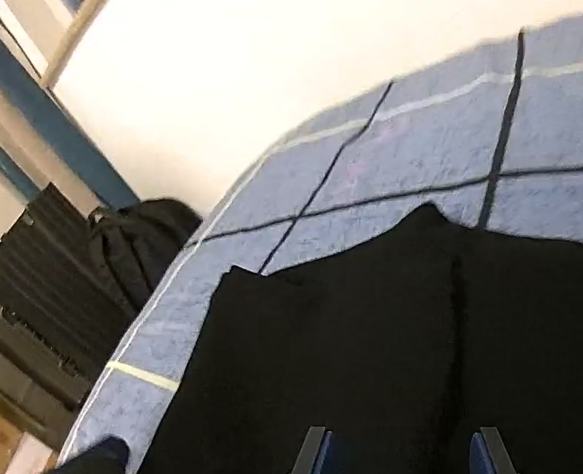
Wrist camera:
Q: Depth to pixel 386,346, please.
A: 17.4 centimeters
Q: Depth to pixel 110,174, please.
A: 126.2 centimeters
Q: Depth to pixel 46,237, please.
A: 118.7 centimeters
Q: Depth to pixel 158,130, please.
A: 104.1 centimeters
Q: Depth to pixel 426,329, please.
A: 16.6 centimeters
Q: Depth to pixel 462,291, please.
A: 16.9 centimeters
